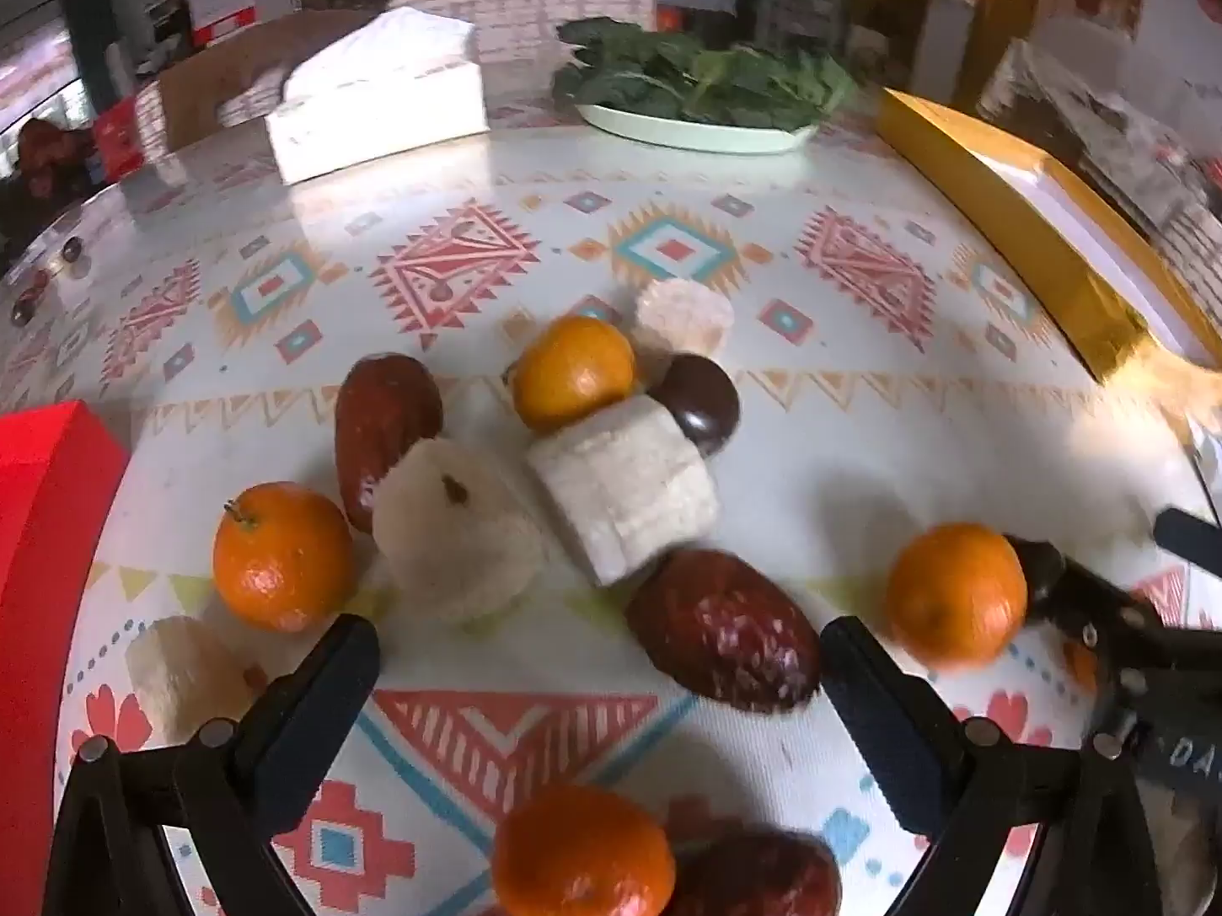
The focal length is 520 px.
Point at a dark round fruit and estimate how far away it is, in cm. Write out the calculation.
Pixel: (701, 404)
Edge pixels: (666, 365), (734, 433)
Size in pixels = √((734 − 666)² + (433 − 365)²) = 96 px
Actual size ≈ 2.5 cm
Distance from the camera = focal length × actual size ÷ size in pixels = 520 × 2.5 ÷ 96 = 13.5 cm
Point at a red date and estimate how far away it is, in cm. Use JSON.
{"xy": [722, 627], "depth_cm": 9.1}
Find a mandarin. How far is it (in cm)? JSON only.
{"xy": [583, 867], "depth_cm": 6.4}
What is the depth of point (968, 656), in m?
0.09
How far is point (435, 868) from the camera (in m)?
0.08
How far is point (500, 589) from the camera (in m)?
0.11
